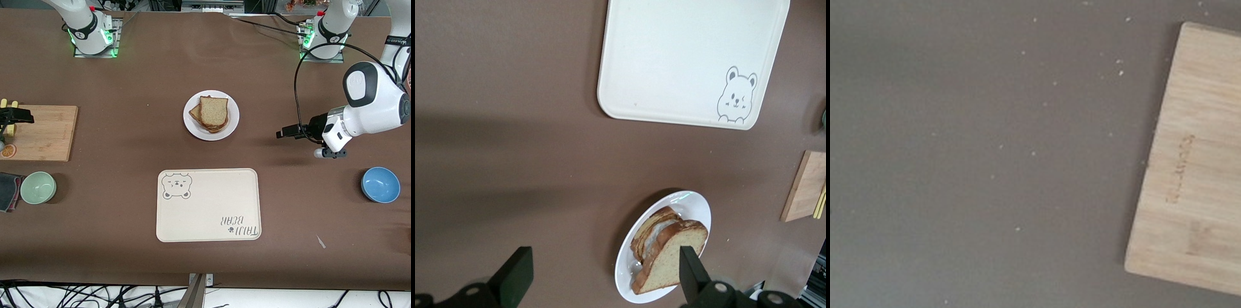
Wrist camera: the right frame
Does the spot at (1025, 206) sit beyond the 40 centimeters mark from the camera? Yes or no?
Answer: Yes
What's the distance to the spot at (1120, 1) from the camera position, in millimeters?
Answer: About 452 millimeters
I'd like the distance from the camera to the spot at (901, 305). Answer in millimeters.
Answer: About 646 millimeters
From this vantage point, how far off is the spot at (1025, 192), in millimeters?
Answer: About 549 millimeters
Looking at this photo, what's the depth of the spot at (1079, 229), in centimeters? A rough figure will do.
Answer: About 56 centimeters
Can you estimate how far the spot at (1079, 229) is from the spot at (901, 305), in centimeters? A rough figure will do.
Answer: About 22 centimeters
